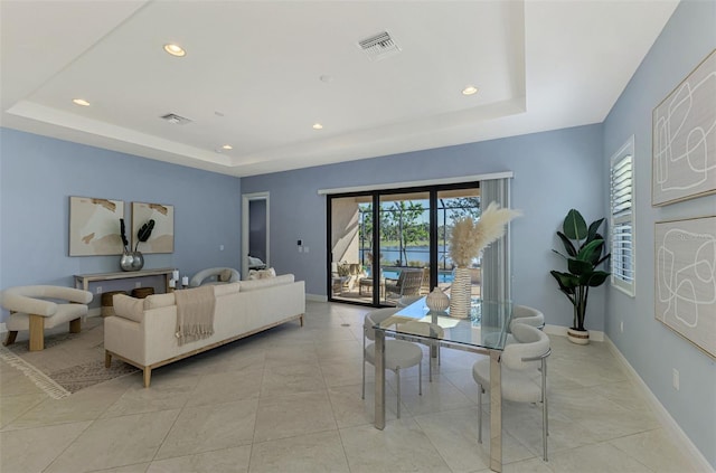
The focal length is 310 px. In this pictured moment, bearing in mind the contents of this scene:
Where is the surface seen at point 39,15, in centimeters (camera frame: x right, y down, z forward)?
(-227, -158, 221)

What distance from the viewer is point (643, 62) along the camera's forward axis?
2.59m

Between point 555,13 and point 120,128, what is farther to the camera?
point 120,128

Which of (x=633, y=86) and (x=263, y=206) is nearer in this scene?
(x=633, y=86)

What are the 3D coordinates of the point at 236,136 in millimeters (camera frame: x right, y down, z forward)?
(-2073, -1700, 5277)

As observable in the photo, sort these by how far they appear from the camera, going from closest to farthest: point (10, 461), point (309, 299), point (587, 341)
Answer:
1. point (10, 461)
2. point (587, 341)
3. point (309, 299)

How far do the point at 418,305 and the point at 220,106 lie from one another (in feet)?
11.7

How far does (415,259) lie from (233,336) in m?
3.29

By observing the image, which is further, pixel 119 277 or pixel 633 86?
pixel 119 277

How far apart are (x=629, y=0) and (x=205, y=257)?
742cm

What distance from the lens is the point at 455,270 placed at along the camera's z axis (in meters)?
2.57

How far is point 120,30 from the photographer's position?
2559 millimetres

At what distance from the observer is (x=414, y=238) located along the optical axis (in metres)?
5.64

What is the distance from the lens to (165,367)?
10.9 feet

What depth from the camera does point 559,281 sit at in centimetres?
406

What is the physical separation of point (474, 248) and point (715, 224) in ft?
4.08

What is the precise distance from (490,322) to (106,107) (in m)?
5.24

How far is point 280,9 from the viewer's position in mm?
2293

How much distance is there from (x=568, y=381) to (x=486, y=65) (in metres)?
3.15

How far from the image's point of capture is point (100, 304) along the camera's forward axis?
17.5 ft

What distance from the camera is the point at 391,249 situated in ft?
19.3

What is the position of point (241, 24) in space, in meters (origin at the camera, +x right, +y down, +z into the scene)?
(-0.93, -1.70, 2.47)

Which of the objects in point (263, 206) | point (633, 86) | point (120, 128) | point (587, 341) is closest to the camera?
point (633, 86)
